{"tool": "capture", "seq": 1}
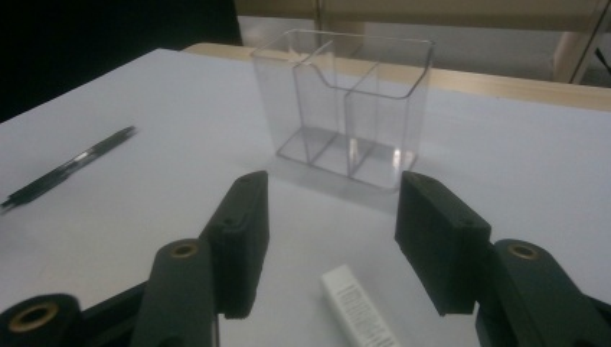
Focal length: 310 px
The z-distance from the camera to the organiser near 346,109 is twenty-three centimetres.
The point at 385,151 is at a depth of twenty-four centimetres.
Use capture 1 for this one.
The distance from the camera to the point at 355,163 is twenty-seven centimetres.
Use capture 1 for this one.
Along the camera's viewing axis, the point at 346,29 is one hundred ninety-seven centimetres out.
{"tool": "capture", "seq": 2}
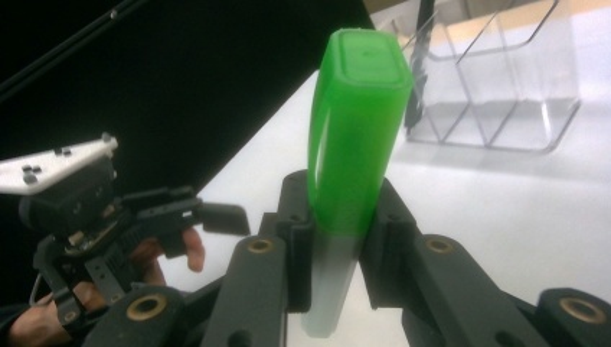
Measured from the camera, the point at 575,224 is eighteen centimetres away.
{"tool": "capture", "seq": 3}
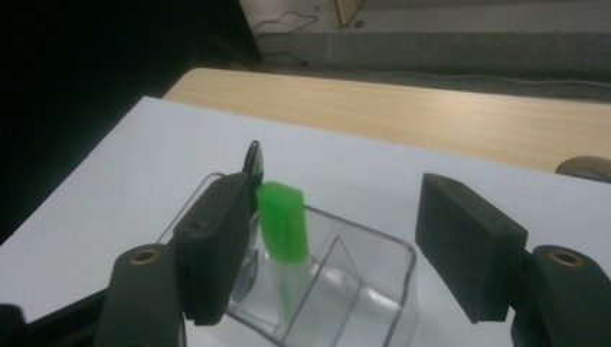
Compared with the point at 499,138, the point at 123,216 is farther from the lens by six centimetres.
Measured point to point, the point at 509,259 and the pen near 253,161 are ten centimetres apart.
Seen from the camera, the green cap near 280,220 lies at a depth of fourteen centimetres.
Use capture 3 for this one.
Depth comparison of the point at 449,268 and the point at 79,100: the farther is the point at 79,100.
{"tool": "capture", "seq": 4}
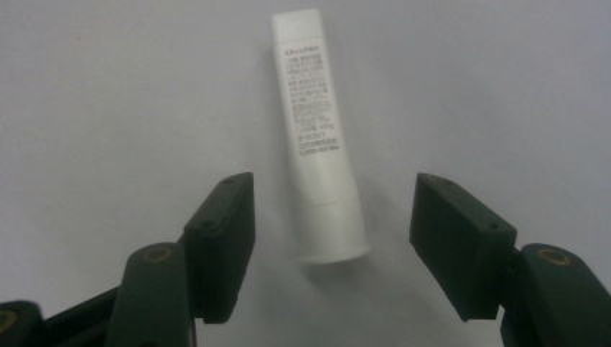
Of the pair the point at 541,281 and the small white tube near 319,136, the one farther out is the small white tube near 319,136.
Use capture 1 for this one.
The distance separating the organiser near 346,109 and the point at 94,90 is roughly forty-six centimetres.
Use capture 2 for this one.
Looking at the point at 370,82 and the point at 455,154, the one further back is the point at 455,154.
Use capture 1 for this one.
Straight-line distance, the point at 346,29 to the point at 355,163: one hundred ninety-four centimetres.
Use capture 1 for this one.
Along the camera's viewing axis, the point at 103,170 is thirty-three centimetres out.
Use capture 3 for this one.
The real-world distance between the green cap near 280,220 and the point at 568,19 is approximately one hundred sixty-seven centimetres.
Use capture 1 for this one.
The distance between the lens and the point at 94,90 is fifty centimetres.
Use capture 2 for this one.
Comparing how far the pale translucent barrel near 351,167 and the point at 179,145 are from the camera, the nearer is the pale translucent barrel near 351,167.
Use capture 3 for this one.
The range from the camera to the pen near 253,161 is fourteen centimetres.
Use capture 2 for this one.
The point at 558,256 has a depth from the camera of seventeen centimetres.
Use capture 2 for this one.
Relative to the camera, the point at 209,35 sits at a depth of one hundred thirteen centimetres.
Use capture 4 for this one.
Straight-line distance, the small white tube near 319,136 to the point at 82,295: eleven centimetres.
